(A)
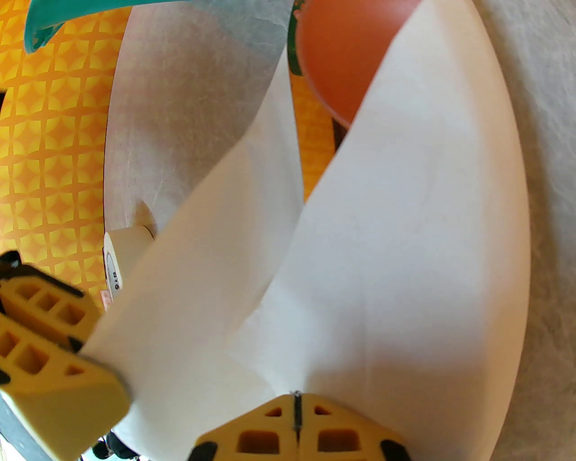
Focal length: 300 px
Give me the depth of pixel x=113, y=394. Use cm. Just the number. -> 6
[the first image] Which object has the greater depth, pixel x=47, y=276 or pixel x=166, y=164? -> pixel x=166, y=164
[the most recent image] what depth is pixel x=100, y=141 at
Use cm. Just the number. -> 46
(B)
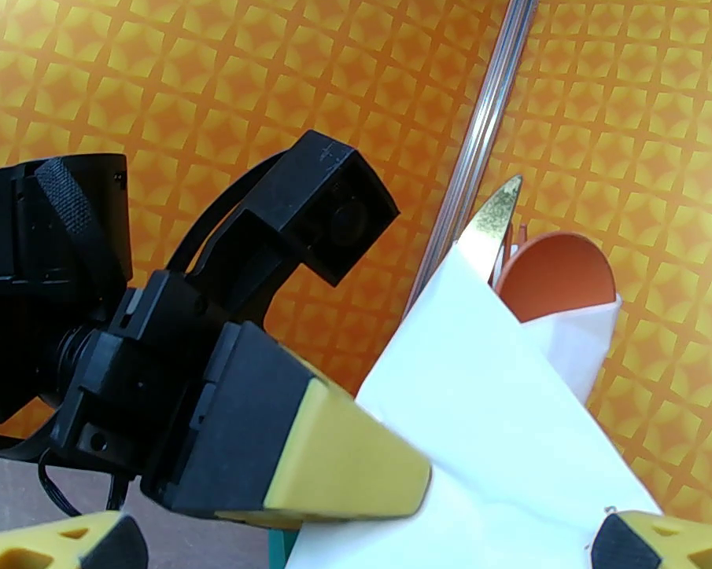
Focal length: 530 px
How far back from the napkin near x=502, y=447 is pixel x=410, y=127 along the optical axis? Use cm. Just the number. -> 67
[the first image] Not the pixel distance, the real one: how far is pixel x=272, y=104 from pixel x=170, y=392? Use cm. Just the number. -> 10
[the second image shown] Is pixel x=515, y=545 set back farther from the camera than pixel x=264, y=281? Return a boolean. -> false
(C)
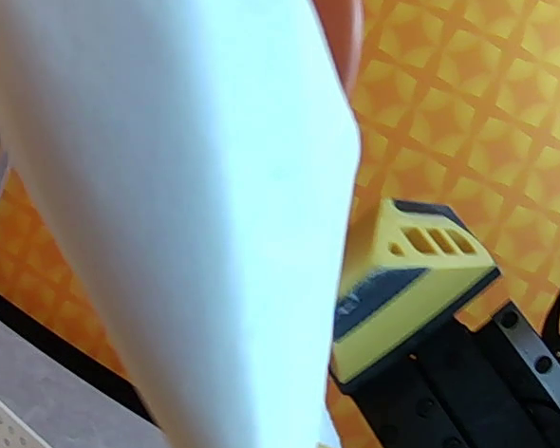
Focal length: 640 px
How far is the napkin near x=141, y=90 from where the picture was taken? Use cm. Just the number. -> 5
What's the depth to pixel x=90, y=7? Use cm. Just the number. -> 4
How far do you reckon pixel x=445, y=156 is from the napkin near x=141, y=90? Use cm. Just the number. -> 69
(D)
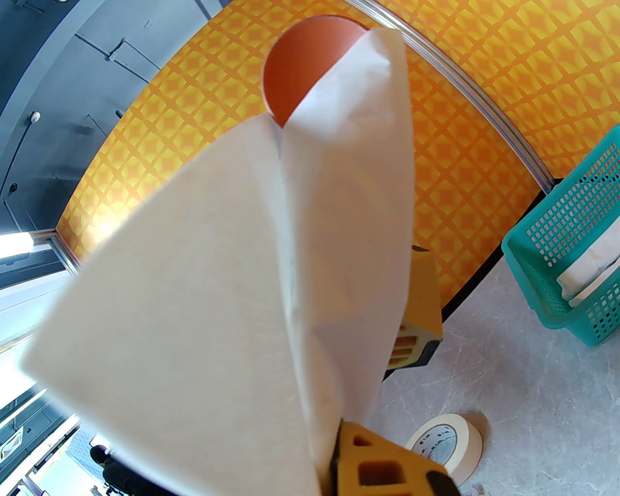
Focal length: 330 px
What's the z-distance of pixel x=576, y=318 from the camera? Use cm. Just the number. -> 24
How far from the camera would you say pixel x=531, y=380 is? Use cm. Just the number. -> 34
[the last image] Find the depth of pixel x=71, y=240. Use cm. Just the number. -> 71
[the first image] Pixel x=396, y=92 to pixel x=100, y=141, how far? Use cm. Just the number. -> 59
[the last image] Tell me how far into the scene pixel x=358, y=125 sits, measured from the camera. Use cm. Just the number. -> 8
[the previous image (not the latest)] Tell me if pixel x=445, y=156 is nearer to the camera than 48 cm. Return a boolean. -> false
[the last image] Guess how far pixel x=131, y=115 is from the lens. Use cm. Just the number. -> 66
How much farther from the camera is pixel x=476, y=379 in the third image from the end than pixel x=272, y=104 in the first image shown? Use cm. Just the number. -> 4
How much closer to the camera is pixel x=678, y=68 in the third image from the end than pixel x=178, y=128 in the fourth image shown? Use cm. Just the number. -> 10
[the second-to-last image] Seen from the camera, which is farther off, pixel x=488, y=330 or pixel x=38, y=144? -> pixel x=488, y=330
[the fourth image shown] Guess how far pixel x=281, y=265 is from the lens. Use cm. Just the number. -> 8
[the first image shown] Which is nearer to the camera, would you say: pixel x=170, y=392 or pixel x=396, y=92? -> pixel x=396, y=92
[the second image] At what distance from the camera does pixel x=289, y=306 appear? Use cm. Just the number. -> 79
